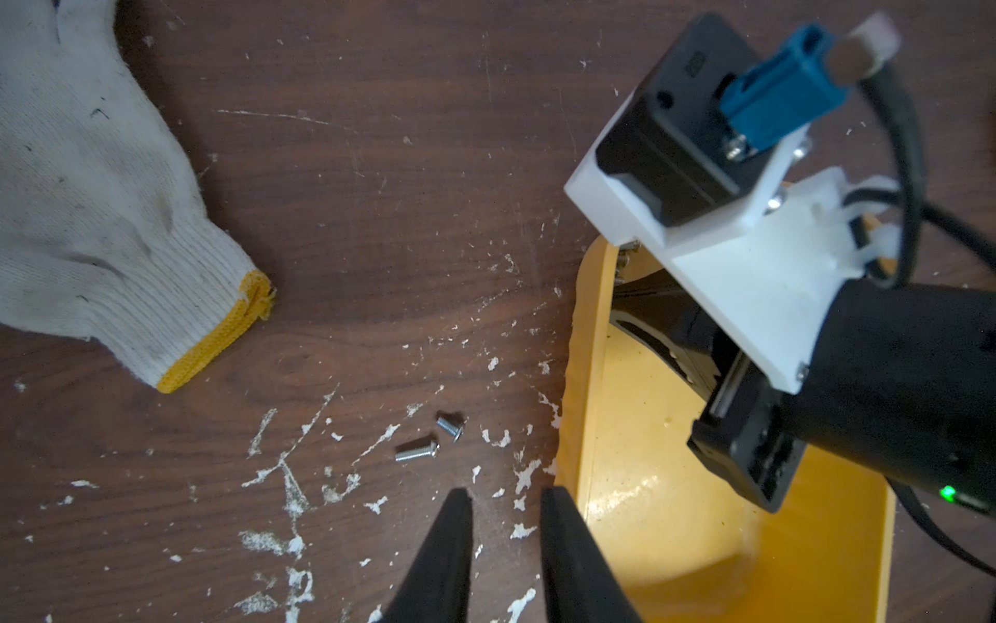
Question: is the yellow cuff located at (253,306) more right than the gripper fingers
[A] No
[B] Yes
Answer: [A] No

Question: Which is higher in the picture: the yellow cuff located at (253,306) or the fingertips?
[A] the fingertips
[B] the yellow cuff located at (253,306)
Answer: [B] the yellow cuff located at (253,306)

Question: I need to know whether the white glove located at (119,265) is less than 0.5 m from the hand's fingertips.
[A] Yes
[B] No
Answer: [A] Yes

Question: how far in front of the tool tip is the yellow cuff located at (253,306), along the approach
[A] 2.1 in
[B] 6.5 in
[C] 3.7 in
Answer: [C] 3.7 in

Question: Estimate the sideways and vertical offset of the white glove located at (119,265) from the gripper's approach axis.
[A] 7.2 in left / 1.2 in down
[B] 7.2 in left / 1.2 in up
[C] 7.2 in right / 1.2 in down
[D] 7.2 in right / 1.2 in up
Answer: [B] 7.2 in left / 1.2 in up

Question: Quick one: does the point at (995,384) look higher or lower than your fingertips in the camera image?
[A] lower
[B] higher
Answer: [B] higher

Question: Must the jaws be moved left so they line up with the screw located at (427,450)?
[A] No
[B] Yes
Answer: [B] Yes

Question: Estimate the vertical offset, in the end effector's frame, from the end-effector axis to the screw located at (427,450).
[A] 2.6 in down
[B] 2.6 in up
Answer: [A] 2.6 in down

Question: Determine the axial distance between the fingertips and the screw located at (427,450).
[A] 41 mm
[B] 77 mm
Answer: [B] 77 mm

